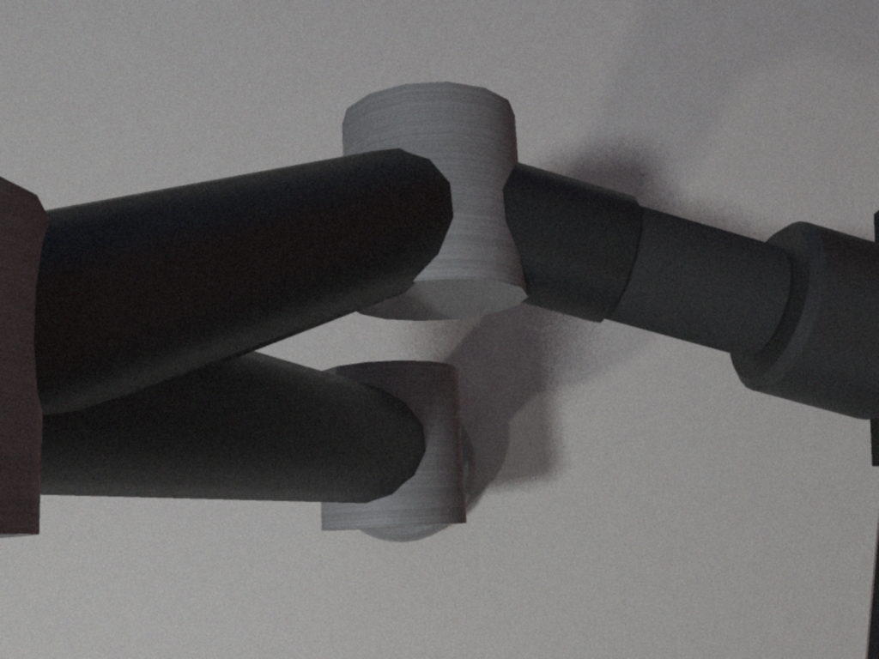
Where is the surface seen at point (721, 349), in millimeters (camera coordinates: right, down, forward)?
(106, 8, 373)

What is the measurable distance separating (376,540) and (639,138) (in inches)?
11.73

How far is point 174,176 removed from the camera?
0.624 m

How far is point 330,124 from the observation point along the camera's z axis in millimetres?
631

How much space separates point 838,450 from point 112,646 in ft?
1.434

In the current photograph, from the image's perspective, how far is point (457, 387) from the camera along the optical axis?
1.467 ft

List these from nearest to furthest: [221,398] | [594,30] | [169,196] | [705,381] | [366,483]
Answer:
[169,196] → [221,398] → [366,483] → [705,381] → [594,30]

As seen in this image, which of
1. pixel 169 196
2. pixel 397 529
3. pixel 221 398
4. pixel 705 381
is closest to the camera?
pixel 169 196

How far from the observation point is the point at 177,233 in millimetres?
239

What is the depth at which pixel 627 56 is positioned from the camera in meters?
0.640

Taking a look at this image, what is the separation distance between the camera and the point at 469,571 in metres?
0.575

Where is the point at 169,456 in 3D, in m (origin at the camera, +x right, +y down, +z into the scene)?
(-0.070, 0.033, 0.258)

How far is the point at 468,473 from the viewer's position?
55.1 centimetres

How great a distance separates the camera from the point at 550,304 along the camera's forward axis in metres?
0.359

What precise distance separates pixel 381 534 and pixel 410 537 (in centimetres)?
1.6

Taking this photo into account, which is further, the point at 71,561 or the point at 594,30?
the point at 594,30

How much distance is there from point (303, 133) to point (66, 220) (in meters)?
0.417

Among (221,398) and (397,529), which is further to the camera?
(397,529)

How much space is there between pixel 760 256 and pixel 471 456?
240mm

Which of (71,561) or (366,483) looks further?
(71,561)

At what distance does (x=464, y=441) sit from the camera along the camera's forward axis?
555mm

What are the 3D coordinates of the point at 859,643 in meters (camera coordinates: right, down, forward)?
(0.240, 0.179, 0.566)

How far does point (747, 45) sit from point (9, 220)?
1.810 feet
